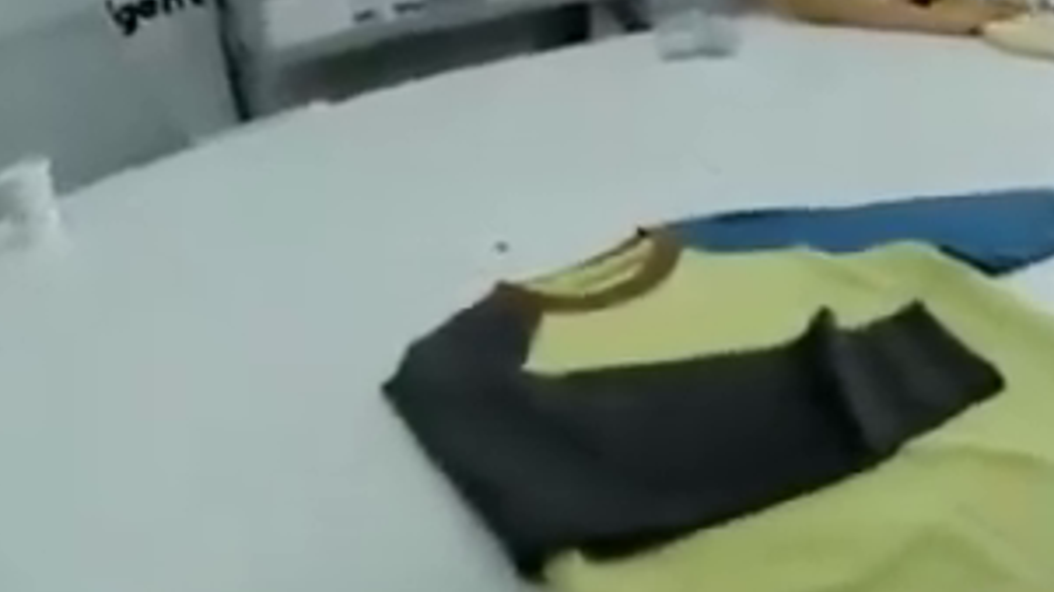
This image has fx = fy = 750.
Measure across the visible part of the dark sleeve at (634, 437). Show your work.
Real size: about 23.3 cm
Edges: (417, 434), (904, 442)
Size in pixels = sqrt((904 - 417)^2 + (442 - 434)^2) = 487 px
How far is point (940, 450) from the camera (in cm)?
32.1
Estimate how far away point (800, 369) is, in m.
0.381
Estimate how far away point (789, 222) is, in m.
0.535
